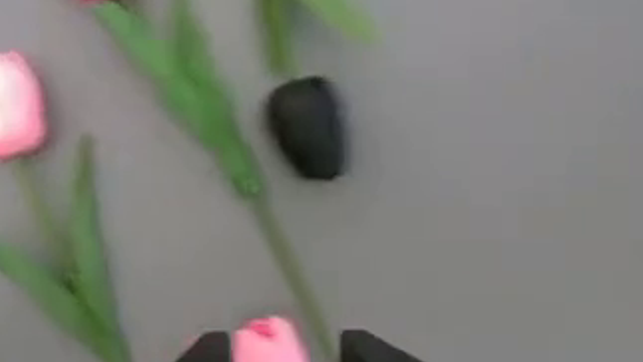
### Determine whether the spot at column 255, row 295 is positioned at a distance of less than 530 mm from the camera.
yes

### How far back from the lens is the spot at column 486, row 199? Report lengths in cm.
Maybe 31.7 cm.

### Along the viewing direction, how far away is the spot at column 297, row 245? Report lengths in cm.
30.8 cm or so.

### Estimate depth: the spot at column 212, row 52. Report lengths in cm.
Approximately 29.7 cm.

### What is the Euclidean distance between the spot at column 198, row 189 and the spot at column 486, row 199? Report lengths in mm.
They're about 135 mm apart.

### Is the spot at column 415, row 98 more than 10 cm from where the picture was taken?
yes

